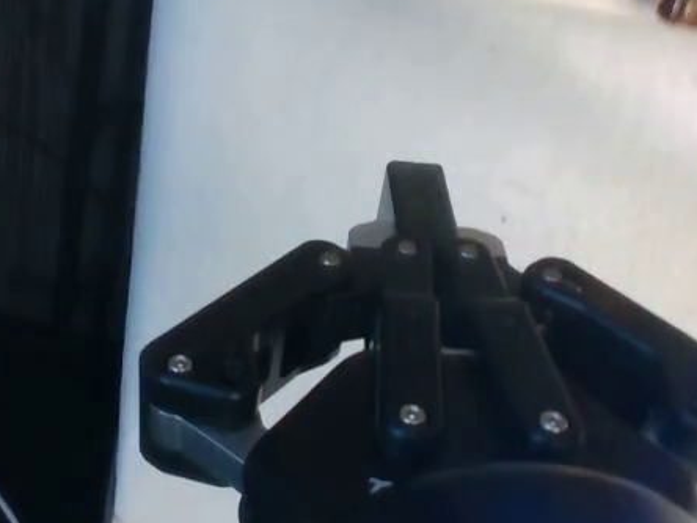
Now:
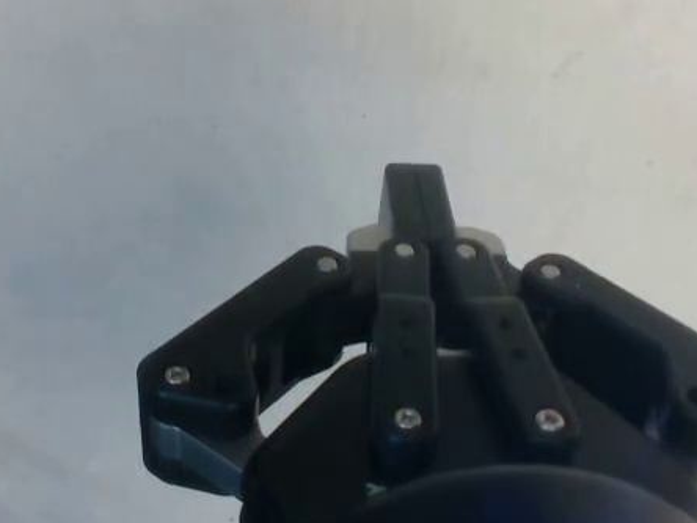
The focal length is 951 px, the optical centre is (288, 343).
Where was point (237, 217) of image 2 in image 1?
hidden
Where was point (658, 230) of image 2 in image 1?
out of view
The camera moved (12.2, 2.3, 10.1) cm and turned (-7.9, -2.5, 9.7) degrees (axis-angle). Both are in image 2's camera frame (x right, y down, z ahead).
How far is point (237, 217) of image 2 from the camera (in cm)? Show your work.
Match in image 1: hidden, so can't triangulate
Estimated depth ~ 42.5 cm
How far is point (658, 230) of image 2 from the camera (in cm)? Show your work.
Match in image 1: out of view, so can't triangulate
Estimated depth ~ 40.2 cm
